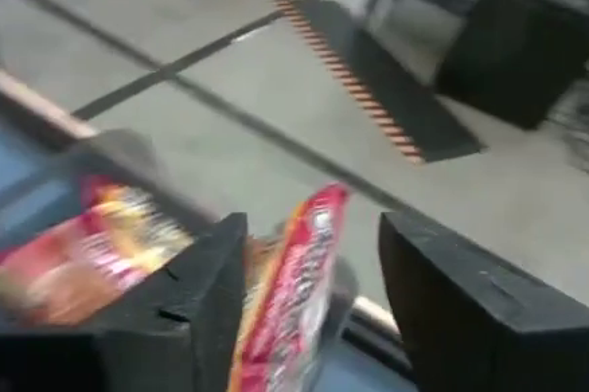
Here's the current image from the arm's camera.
In the hand cam, gripper up or down to aim squarely at the packet at (x=289, y=269)?

down

How far forward along the gripper's pointing direction does the packet at (x=289, y=269) sit relative to the gripper's fingertips? No need to be exact. Say it as you would aloud.

seven centimetres

